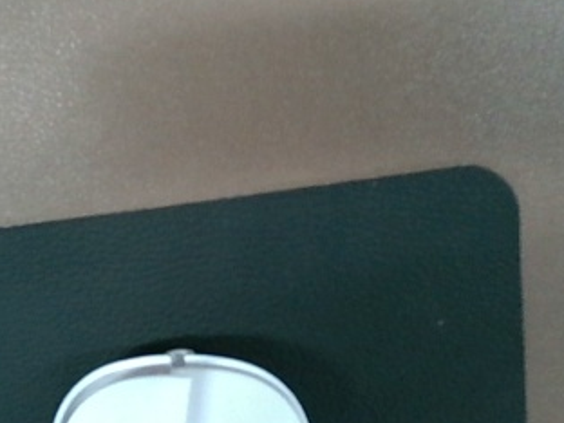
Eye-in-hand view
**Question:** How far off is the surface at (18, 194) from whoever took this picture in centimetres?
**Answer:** Somewhere near 14.5 cm.

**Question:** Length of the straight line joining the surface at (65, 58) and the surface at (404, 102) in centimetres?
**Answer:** 6.9 cm or so.

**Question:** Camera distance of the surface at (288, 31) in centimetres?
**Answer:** About 14.4 cm from the camera.

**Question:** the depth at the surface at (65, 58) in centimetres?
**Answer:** Around 14.2 cm.

